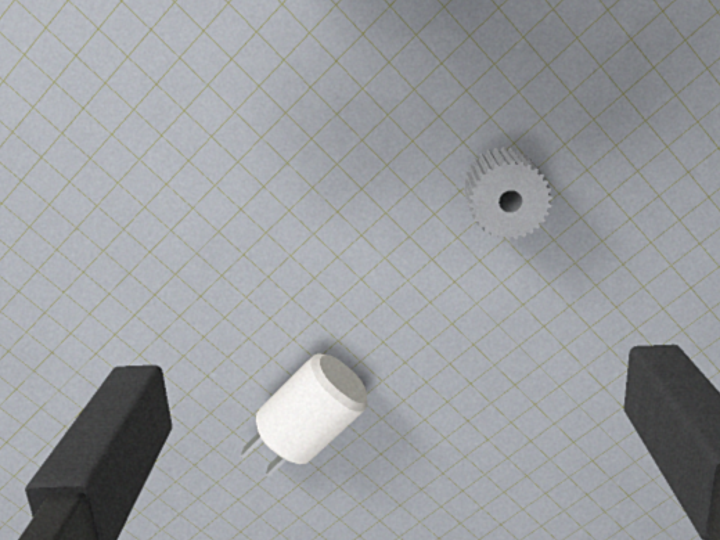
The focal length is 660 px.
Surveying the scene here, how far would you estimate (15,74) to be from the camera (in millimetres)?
226

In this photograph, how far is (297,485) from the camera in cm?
28.5

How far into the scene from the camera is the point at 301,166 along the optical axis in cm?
23.2

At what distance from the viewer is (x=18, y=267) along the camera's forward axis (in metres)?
0.254

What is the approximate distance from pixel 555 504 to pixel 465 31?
0.646ft

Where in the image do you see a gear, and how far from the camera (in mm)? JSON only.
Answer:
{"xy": [513, 205], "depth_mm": 217}

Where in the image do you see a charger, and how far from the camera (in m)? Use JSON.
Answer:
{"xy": [309, 411], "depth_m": 0.243}

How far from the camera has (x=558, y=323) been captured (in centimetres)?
25.0

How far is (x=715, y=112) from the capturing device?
0.711ft

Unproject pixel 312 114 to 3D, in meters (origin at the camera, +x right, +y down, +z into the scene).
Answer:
(-0.016, -0.053, 0.225)

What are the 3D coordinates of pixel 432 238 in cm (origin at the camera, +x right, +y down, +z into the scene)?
(2.7, -1.1, 24.0)

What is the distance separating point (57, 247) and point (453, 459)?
176 millimetres

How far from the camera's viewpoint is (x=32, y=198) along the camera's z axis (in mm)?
243

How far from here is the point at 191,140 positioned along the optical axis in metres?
0.231
